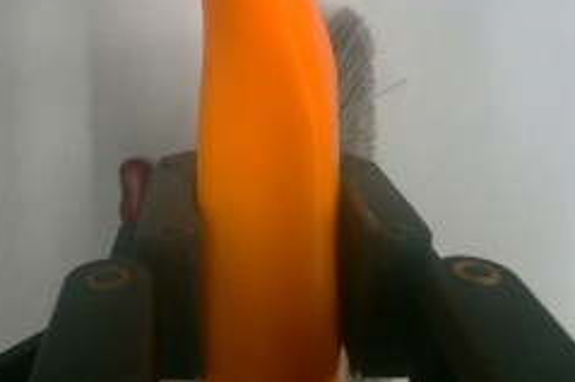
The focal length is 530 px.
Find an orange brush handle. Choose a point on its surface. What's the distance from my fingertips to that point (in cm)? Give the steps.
Where the fingertips would meet: pixel (264, 232), depth ~ 11.2 cm
Orange brush handle: pixel (268, 109), depth ~ 7.0 cm
Ahead = object depth - fingertip depth = 7.0 - 11.2 = -4.2 cm
Right of the fingertips ~ -0.3 cm
Down from the fingertips ~ -1.9 cm
Total distance = sqrt(ahead**2 + right**2 + down**2) = sqrt((-4.2)**2 + (-0.3)**2 + (-1.9)**2) = 4.6 cm
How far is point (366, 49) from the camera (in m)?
0.141
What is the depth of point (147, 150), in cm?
12.4
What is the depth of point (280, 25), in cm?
6.8
